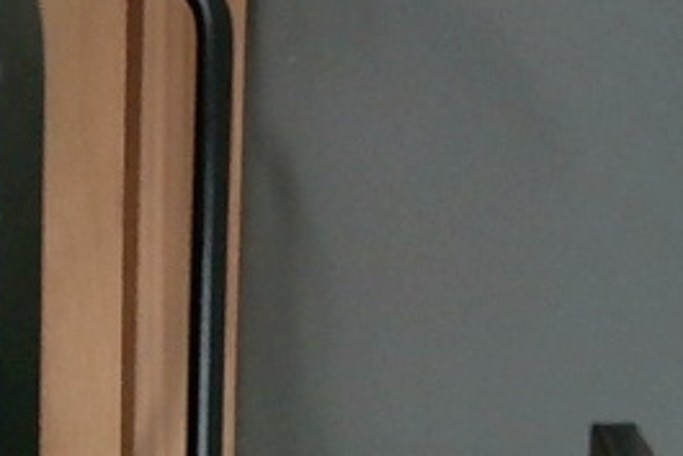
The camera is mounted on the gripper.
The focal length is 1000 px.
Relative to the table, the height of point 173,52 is 96 mm.
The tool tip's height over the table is 239 mm.
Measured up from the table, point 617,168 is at 0 mm.
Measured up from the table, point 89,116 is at 173 mm.
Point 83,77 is 175 mm above the table.
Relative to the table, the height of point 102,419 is 174 mm.
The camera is 384 mm above the table.
